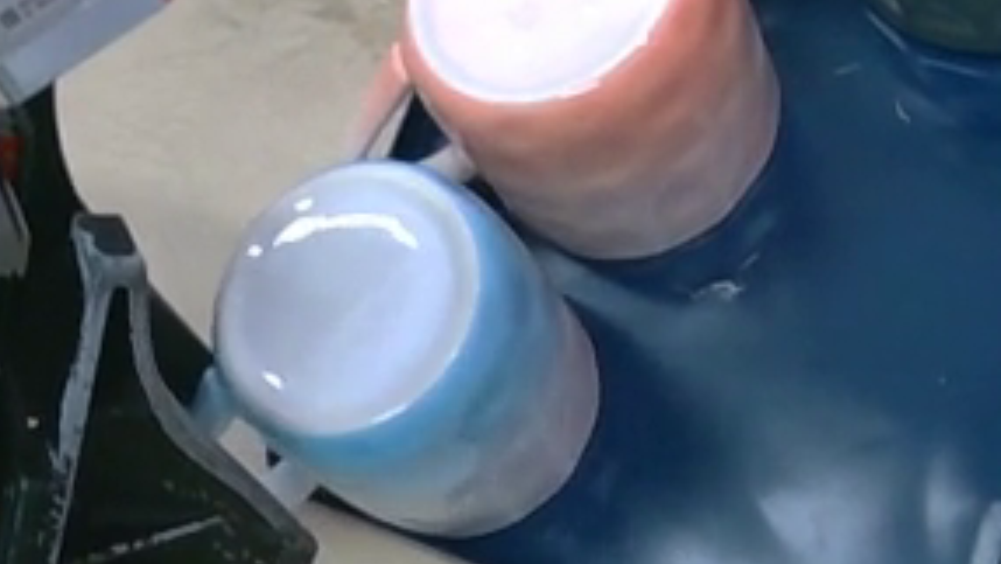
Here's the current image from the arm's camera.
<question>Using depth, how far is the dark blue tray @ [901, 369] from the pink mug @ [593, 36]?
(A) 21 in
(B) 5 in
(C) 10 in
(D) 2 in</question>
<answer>B</answer>
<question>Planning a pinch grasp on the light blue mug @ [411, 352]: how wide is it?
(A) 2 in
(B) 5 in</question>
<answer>B</answer>
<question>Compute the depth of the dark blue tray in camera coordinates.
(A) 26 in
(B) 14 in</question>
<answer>B</answer>
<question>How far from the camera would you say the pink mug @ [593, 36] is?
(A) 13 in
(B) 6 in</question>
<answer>A</answer>
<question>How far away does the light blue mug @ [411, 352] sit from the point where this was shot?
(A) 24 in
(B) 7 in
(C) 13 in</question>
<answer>C</answer>
